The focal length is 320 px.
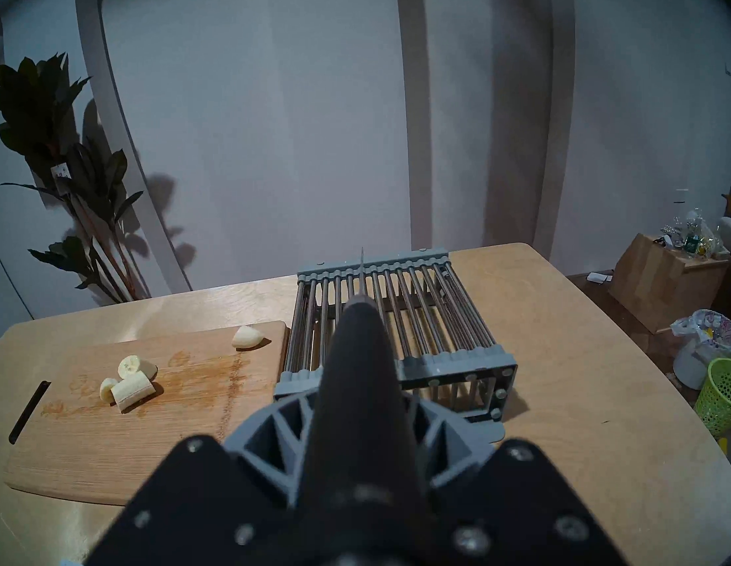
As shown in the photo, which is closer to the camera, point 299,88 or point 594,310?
point 594,310

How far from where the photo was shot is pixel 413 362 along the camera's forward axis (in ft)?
0.944

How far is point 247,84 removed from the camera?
136.0 centimetres

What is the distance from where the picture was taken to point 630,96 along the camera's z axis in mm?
1336

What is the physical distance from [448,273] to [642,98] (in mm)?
1842

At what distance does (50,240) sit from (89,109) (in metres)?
0.762

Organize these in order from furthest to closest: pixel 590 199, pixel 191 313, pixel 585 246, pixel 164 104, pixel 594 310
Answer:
pixel 585 246 > pixel 590 199 > pixel 164 104 > pixel 191 313 > pixel 594 310

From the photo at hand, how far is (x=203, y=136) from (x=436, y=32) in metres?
1.175

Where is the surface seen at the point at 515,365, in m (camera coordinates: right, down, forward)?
(0.130, 0.071, 0.269)

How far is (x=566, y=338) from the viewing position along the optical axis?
0.407m

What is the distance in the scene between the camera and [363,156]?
1.415 m

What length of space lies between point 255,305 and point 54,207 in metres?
1.611

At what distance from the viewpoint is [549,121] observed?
155.6cm

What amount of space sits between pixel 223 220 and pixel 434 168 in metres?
1.142

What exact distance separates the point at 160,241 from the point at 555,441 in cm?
185.1

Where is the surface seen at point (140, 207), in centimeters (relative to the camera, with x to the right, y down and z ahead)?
(-109.8, -37.9, 145.6)

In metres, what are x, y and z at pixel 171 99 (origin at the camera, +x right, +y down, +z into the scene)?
(-0.891, -0.858, 1.342)

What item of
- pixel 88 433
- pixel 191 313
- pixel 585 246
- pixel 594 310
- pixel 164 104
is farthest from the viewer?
pixel 585 246

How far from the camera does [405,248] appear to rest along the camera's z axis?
5.452 ft

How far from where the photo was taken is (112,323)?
0.548 m

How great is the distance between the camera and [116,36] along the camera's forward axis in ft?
3.777

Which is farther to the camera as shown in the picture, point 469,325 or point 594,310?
point 594,310
